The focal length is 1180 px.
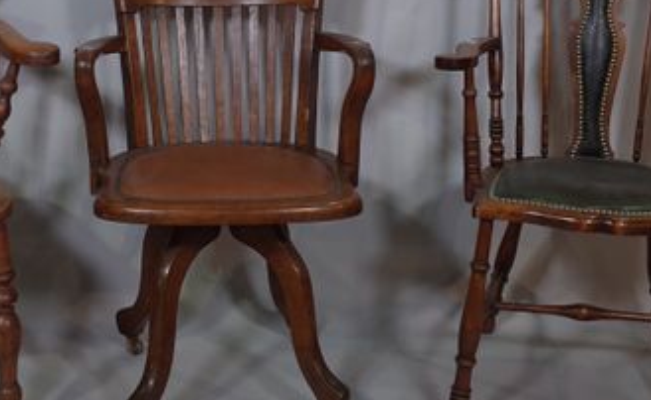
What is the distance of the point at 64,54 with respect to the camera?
2900 mm

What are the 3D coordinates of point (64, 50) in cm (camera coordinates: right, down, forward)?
(-65, -37, 290)

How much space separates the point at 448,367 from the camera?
2855mm

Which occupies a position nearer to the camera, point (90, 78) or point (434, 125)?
point (90, 78)

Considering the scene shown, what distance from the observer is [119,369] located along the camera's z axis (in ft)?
9.07

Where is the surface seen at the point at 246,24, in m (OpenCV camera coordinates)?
(-0.19, -0.43, 2.87)

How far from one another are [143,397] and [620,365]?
46.1 inches

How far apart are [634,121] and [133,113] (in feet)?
4.18

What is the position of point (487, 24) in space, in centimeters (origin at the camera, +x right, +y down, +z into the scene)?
(40, -43, 294)

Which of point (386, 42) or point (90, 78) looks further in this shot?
point (386, 42)

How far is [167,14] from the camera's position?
277 centimetres

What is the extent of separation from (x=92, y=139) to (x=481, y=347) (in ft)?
3.74

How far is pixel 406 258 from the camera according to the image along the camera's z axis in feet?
10.2

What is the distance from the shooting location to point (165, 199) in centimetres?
225

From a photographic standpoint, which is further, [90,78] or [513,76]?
[513,76]

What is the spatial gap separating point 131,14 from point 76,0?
0.32 m

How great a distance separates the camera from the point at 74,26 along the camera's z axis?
288cm

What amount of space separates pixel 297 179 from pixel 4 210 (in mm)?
586

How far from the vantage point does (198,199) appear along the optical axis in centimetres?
225

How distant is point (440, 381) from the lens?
2781 mm

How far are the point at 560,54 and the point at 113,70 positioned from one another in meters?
1.12
